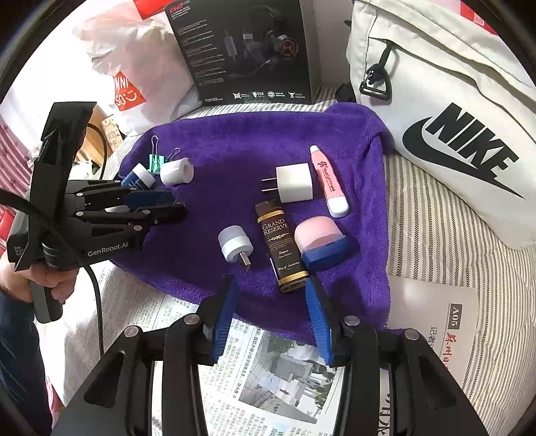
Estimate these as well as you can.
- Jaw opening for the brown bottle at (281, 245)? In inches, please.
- Probably around 0.8 in.
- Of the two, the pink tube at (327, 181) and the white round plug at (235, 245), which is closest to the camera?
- The white round plug sits closer.
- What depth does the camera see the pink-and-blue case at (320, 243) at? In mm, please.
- Depth: 140 mm.
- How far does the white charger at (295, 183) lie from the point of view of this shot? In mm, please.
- 163 mm.
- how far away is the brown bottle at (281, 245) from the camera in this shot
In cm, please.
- I'd say 15.4 cm.
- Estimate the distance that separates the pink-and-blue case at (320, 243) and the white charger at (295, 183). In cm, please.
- About 5.4 cm.
